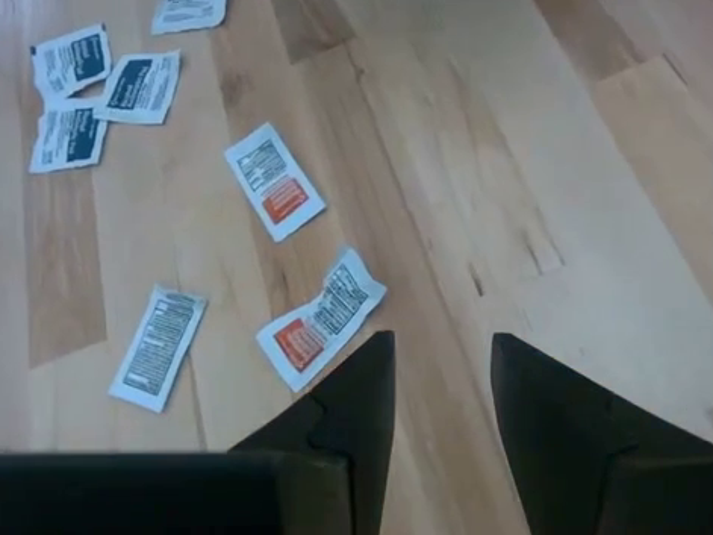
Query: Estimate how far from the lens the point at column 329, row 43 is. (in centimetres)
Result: 27.5 cm
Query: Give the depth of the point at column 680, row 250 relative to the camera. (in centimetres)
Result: 18.8 cm
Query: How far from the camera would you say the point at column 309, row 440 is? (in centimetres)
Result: 6.1 cm
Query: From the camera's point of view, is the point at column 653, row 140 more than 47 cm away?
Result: no
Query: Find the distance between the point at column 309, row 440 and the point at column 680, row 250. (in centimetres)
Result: 18.9 cm
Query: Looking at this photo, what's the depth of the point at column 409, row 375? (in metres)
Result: 0.206 m
